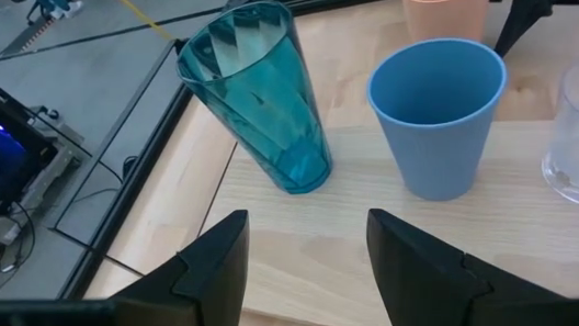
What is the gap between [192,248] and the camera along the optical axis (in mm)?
77

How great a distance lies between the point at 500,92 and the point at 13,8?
19.870ft

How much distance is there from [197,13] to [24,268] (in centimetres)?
222.5

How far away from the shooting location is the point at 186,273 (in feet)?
0.214

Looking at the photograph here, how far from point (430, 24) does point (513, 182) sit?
16.2 centimetres

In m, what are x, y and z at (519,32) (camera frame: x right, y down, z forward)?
(0.245, -0.139, 0.386)

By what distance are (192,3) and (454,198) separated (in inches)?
129.76

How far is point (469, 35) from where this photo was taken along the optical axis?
346 mm

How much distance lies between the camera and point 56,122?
8.042 ft

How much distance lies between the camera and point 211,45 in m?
0.281

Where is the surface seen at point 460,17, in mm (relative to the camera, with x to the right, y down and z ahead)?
(154, -132, 325)

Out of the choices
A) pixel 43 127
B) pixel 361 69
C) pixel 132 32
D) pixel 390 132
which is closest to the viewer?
pixel 390 132

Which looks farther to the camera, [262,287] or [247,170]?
[247,170]

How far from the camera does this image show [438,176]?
0.256 metres

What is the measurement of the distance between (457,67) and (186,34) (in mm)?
2831

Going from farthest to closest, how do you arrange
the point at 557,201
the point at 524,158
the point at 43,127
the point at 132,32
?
the point at 132,32, the point at 43,127, the point at 524,158, the point at 557,201

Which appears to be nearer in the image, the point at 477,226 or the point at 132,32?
the point at 477,226

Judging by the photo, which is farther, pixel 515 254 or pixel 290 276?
pixel 290 276

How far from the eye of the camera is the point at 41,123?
2.241 m

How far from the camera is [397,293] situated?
3.39 inches

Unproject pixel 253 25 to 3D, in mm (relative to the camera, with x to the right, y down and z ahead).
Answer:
(-29, -108, 281)

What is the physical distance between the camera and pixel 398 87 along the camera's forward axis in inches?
10.52

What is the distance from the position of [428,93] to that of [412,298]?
0.747ft
